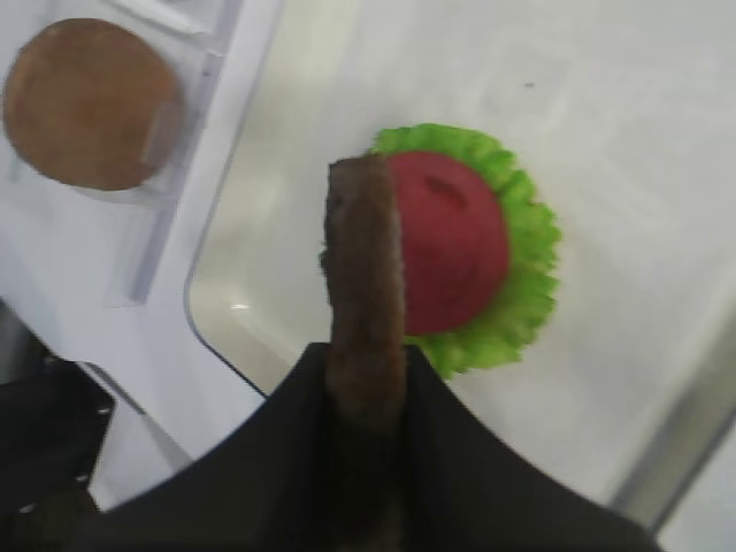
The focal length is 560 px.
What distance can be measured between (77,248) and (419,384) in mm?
398

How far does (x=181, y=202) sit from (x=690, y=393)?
11.82 inches

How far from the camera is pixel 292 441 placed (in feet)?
0.257

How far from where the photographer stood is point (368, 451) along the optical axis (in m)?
0.094

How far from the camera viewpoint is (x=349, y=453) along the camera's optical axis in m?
0.094

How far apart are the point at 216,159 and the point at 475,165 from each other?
6.91 inches

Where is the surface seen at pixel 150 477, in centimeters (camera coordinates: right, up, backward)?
(-16.1, -16.0, -41.3)

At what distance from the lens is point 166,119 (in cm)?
33.5

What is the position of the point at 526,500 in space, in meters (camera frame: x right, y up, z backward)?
(0.017, -0.027, -0.063)

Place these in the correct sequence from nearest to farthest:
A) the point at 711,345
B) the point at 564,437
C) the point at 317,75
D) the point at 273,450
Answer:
the point at 273,450, the point at 711,345, the point at 564,437, the point at 317,75

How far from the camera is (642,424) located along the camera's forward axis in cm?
23.3

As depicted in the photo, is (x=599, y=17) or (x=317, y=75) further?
(x=317, y=75)

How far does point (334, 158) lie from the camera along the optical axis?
11.81 inches

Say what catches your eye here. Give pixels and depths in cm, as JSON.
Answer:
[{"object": "tomato slice", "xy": [458, 242], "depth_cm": 23.9}, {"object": "patty", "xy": [365, 266], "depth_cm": 9.5}]

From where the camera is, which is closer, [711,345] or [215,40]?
[711,345]

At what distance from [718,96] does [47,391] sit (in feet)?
1.522

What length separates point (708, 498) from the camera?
8.82 inches

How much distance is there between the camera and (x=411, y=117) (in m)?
0.276
